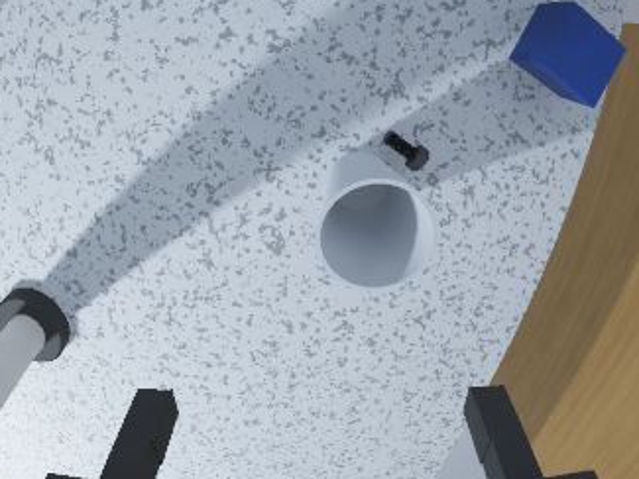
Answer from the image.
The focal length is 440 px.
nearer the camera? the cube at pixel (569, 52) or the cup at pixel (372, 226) the cube
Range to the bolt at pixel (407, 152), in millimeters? 336 millimeters
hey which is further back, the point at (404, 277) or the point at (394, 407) the point at (394, 407)
